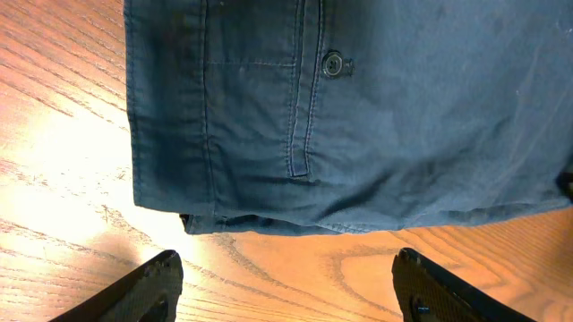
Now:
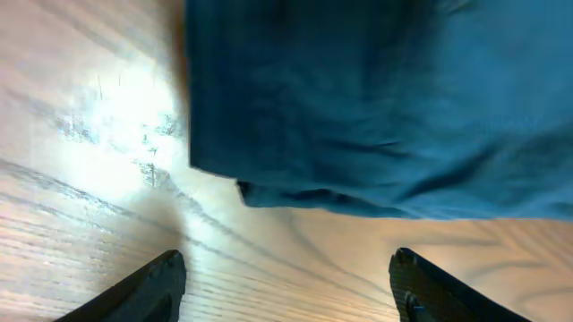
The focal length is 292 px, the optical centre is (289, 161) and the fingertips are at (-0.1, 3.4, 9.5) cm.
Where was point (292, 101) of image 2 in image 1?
[217, 147]
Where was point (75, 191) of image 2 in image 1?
[34, 233]
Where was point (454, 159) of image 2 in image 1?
[357, 183]
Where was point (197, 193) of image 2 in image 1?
[146, 227]
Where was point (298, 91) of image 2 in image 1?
[221, 140]
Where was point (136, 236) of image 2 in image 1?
[92, 269]
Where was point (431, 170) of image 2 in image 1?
[340, 193]
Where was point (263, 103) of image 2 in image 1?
[192, 151]
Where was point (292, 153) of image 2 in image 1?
[218, 188]
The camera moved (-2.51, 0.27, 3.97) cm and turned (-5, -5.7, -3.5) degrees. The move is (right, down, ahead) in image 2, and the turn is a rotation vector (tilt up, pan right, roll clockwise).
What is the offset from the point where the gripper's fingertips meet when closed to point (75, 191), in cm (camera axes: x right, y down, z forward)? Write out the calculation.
In image 1: (34, 233)
Lens distortion: small
With the camera's turn undone = (34, 233) rotated by (5, 5.7, 3.5) degrees = (82, 189)
Parallax in x = 82 - 75 = 7 px, too small to triangulate
Estimated depth ~ 14.7 cm
Right of the camera ~ -10.9 cm
Down from the camera ~ 1.6 cm
Offset = (right, down, depth) - fingertips = (-10.9, 1.6, 14.7) - (-0.1, 3.4, 9.5) = (-10.8, -1.8, 5.2) cm
Would closing now pinch that exact spot? no
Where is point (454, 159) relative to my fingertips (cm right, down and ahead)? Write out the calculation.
In image 1: (357, 183)
Lens distortion: small
With the camera's turn undone = (357, 183) rotated by (5, 5.7, 3.5) degrees = (387, 163)
Parallax in x = 387 - 454 = -67 px
Pixels from centre = 387 - 289 = 98 px
Depth = (focal length * move right - pixels from centre * move ahead) / parallax = (292 * (-2.51) - 98 * 3.97) / (-67) = (-732.92 - 389.06) / (-67) = -1121.98 / (-67) = 16.7 cm
Right of the camera = (x - centre x) * depth / focal length = (454 - 289) * 16.7 / 292 = 9.4 cm
Down from the camera = (y - centre y) * depth / focal length = (159 - 161) * 16.7 / 292 = -0.1 cm
Offset = (right, down, depth) - fingertips = (9.4, -0.1, 16.7) - (-0.1, 3.4, 9.5) = (9.5, -3.5, 7.2) cm
Would closing now pinch that exact spot? no
